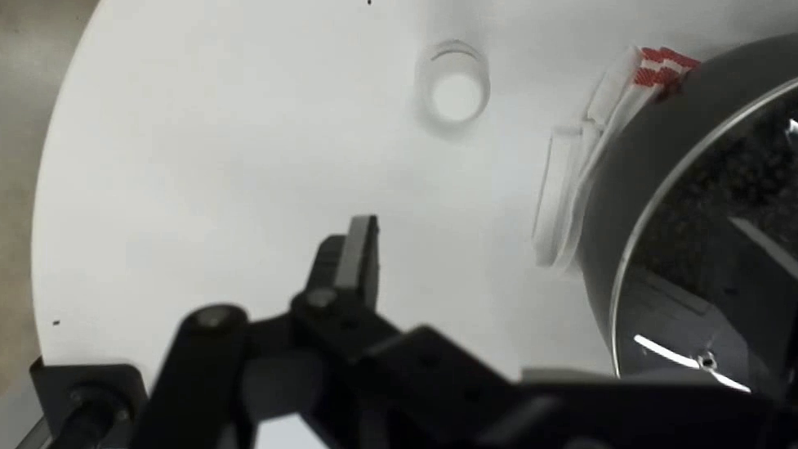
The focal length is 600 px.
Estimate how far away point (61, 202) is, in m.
0.420
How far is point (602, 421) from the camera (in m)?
0.089
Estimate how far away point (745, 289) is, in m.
0.140
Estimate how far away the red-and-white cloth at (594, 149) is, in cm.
37.4
